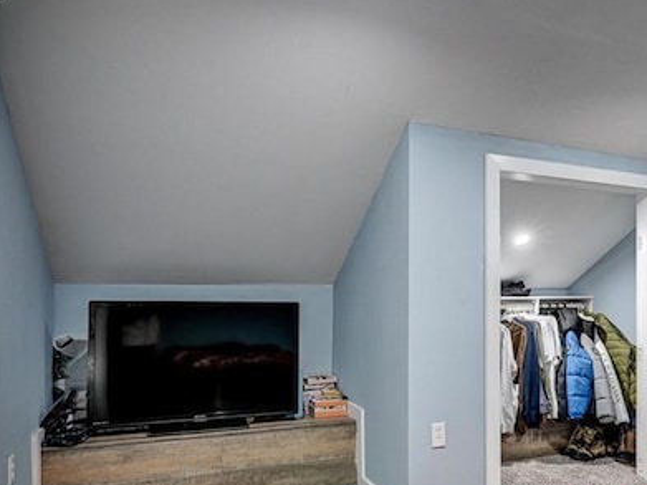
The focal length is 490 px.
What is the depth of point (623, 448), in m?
3.64
